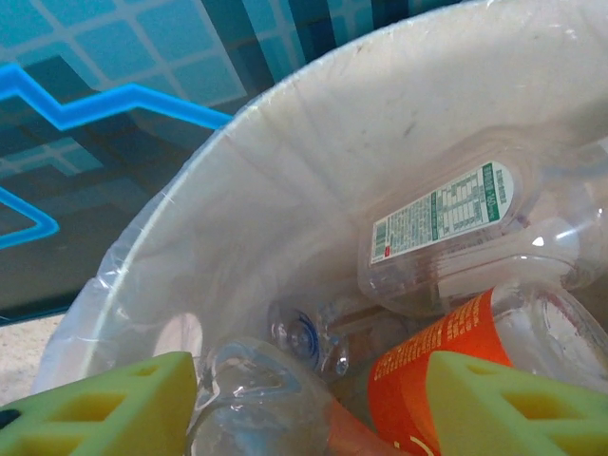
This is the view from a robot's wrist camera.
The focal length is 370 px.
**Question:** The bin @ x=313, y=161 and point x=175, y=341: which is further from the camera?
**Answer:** The bin @ x=313, y=161.

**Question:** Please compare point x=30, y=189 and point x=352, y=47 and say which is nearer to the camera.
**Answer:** Point x=352, y=47.

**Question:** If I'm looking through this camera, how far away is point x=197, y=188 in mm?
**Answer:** 128 mm.

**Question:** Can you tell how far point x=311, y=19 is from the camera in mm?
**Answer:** 205 mm.

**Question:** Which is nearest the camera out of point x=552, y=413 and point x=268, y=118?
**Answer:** Point x=552, y=413.

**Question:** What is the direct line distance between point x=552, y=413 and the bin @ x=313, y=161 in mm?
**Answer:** 123 mm.

